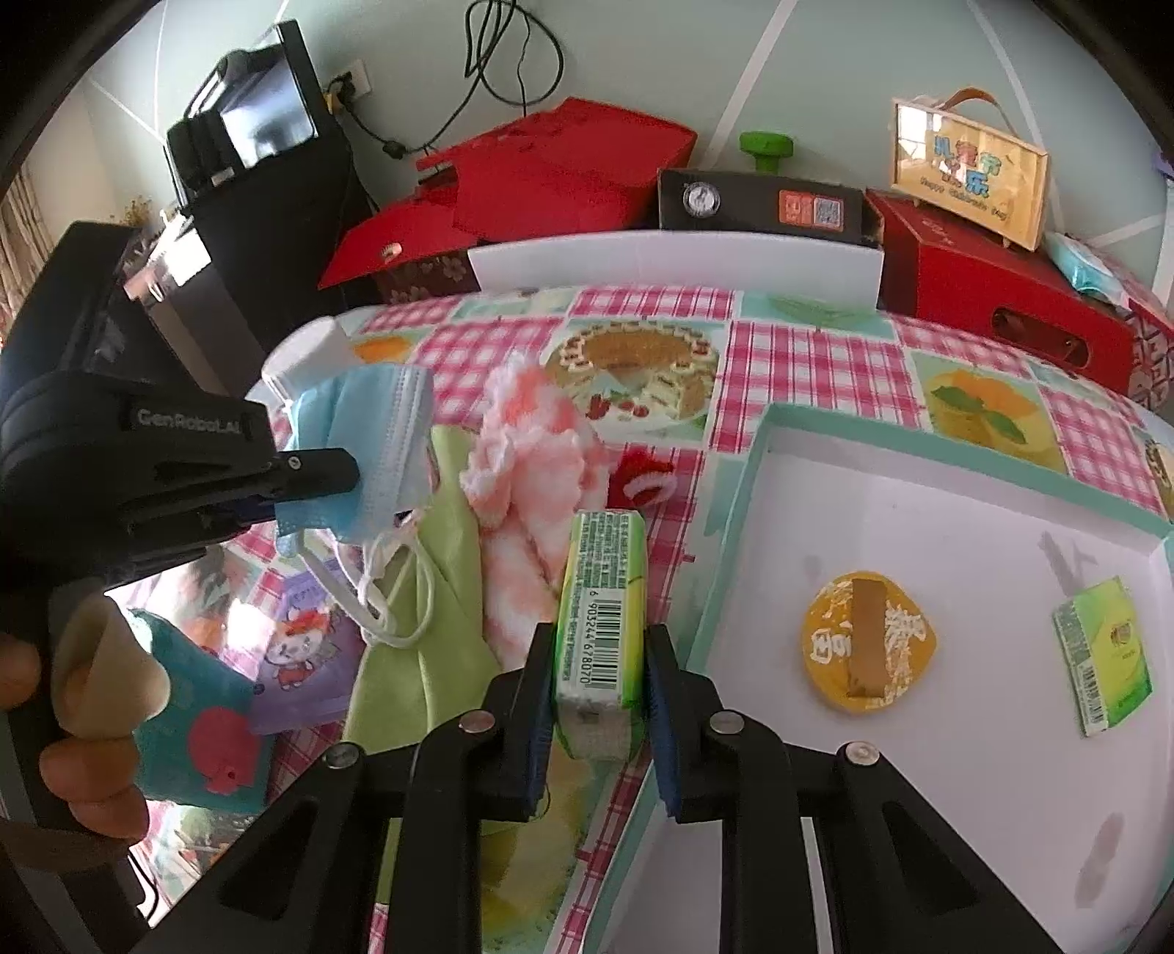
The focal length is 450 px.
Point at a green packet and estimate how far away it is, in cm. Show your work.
Location: (601, 610)
Endpoints: (556, 634), (642, 636)
Size in the image = √((642 - 556)² + (636 - 634)²) = 86 px
Physical size ≈ 2.0 cm
Distance = focal length · physical size / size in the image = 450 · 2.0 / 86 = 10.5 cm
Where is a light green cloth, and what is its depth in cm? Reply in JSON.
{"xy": [405, 690], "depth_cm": 13.9}
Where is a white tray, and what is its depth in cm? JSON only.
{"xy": [976, 531], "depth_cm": 15.5}
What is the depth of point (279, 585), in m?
0.222
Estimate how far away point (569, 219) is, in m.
0.354
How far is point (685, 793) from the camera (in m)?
0.064
